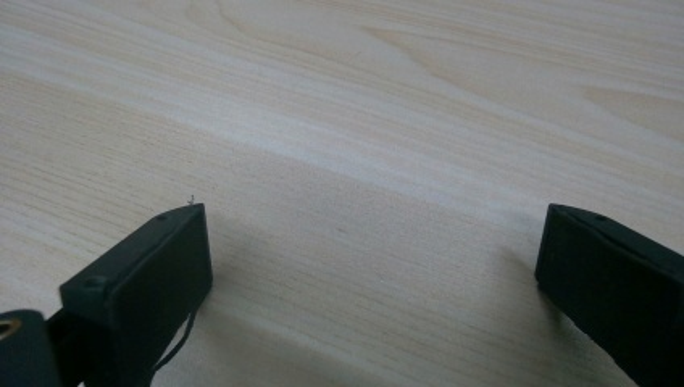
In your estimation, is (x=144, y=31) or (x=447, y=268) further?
(x=144, y=31)

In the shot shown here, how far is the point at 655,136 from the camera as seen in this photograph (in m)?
0.121

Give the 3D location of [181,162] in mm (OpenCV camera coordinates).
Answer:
(-53, -11, 117)

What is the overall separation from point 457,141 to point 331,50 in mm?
63

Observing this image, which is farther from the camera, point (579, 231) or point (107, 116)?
point (107, 116)

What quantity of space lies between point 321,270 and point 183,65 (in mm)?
100

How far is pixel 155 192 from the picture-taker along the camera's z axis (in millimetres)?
112

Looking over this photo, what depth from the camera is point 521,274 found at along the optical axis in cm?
10.0

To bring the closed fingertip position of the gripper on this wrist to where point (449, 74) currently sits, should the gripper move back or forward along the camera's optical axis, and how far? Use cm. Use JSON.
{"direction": "forward", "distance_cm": 2.3}

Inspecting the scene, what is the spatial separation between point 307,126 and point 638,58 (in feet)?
0.439

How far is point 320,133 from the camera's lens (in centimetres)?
12.2

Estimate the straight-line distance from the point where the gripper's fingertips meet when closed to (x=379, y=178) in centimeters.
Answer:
1.4

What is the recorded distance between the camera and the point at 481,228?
0.348 feet

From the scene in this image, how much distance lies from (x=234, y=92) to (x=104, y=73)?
54 millimetres

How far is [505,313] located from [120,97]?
150mm

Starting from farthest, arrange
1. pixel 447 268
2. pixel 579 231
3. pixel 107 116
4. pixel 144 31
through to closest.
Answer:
1. pixel 144 31
2. pixel 107 116
3. pixel 447 268
4. pixel 579 231

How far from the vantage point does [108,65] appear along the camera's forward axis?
13.8 cm

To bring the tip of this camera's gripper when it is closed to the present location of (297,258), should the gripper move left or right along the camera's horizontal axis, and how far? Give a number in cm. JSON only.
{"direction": "left", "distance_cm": 2.1}

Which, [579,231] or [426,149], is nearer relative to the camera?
[579,231]

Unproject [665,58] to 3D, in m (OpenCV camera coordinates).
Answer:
(0.129, -0.054, 0.138)

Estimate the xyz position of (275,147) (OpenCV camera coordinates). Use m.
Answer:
(-0.022, -0.016, 0.120)

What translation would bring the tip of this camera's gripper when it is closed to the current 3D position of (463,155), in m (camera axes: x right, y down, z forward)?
(0.033, -0.021, 0.006)

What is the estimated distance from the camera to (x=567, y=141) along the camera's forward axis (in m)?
0.121

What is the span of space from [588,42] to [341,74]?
0.338ft

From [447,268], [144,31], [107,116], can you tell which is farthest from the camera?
[144,31]

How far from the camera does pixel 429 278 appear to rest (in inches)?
3.88

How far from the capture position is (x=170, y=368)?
8.8 cm
